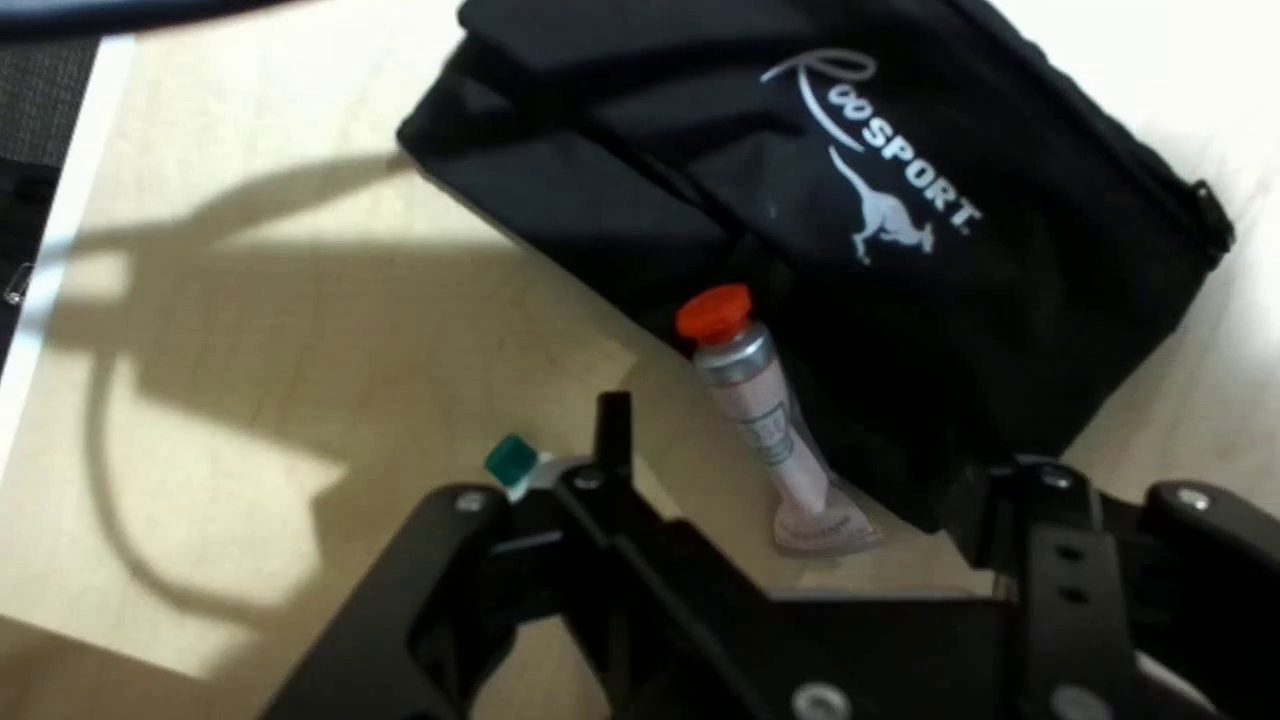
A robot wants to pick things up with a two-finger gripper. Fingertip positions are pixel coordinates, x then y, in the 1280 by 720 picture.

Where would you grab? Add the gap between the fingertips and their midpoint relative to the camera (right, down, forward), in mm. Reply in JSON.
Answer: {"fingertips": [[659, 416], [823, 296]], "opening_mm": 47, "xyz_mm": [22, -1, 170]}

